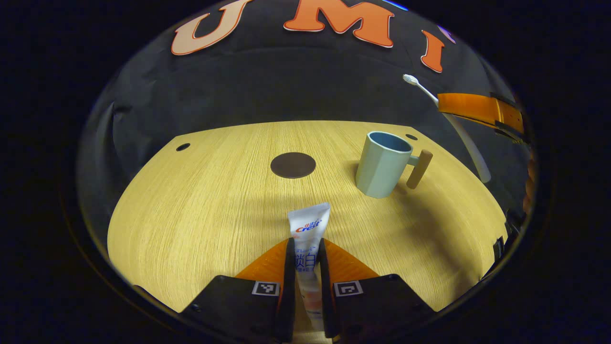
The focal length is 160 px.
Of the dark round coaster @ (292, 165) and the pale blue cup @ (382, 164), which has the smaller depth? the pale blue cup
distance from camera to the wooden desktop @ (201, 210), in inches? 8.4 in
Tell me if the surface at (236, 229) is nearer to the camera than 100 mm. no
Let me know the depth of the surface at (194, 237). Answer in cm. 17.0 cm
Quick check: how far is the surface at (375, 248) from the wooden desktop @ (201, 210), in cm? 28.2 cm
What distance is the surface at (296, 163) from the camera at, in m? 0.314 m
